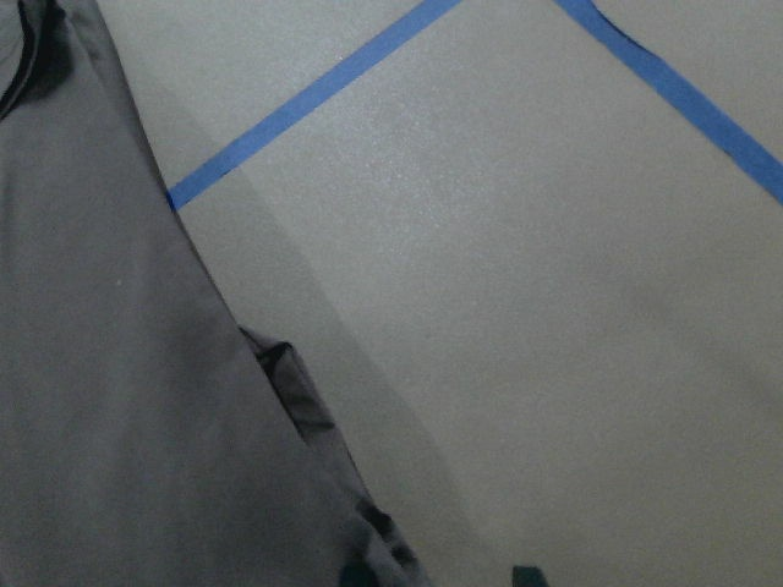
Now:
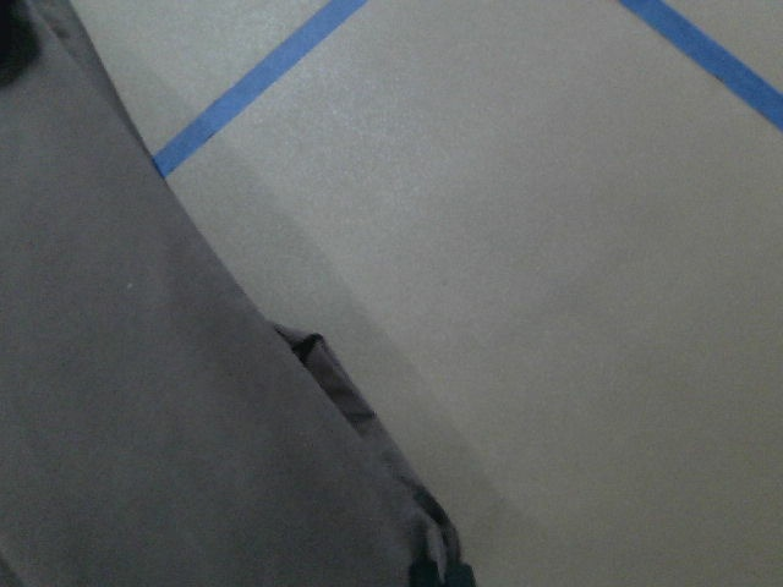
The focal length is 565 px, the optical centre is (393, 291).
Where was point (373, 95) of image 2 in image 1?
[381, 146]
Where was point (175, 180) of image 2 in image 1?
[187, 211]
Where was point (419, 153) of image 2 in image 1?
[418, 205]
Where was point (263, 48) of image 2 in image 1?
[285, 93]
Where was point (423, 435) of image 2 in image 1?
[388, 487]
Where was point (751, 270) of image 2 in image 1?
[744, 355]
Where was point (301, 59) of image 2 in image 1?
[318, 106]
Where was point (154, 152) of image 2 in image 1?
[172, 182]
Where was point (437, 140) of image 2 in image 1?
[437, 193]
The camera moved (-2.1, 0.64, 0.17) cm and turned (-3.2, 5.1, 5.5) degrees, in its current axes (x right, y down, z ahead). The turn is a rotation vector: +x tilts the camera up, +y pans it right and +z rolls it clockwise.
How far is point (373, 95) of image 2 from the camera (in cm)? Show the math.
Match in image 1: (381, 146)
Lens distortion: small
Corrected for the turn = (381, 146) rotated by (3.2, -5.1, -5.5) degrees = (314, 115)
Shift in x = 314 - 373 = -59 px
Pixels from centre = 314 - 393 = -79 px
Depth = (focal length * move right - pixels from centre * move ahead) / shift = (565 * (-2.1) - (-79) * 0.17) / (-59) = (-1186.5 - (-13.43)) / (-59) = -1173.07 / (-59) = 19.9 cm
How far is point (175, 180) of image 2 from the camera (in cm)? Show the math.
Match in image 1: (187, 211)
Lens distortion: small
Corrected for the turn = (187, 211) rotated by (3.2, -5.1, -5.5) degrees = (117, 198)
Shift in x = 117 - 175 = -58 px
Pixels from centre = 117 - 393 = -276 px
Depth = (focal length * move right - pixels from centre * move ahead) / shift = (565 * (-2.1) - (-276) * 0.17) / (-58) = (-1186.5 - (-46.92)) / (-58) = -1139.58 / (-58) = 19.6 cm
